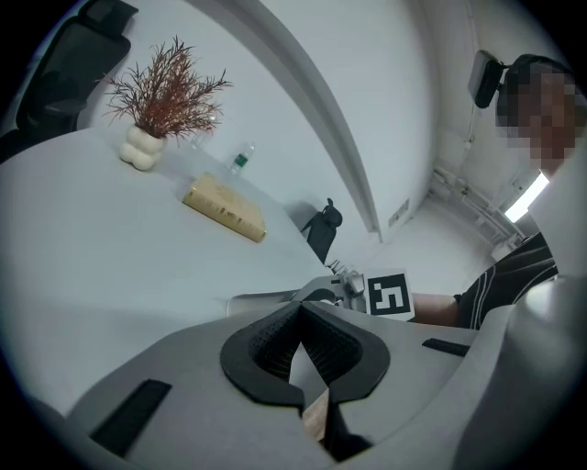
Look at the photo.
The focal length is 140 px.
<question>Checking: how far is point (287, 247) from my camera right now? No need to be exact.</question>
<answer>54 cm</answer>
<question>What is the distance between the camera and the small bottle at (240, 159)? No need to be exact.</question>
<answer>70 cm</answer>
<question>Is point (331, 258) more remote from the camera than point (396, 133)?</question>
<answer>yes</answer>
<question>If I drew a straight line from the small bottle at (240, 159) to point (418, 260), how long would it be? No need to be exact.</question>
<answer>317 cm</answer>
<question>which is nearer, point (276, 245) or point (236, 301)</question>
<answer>point (236, 301)</answer>
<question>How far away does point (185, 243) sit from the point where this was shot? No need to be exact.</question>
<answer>19 cm</answer>
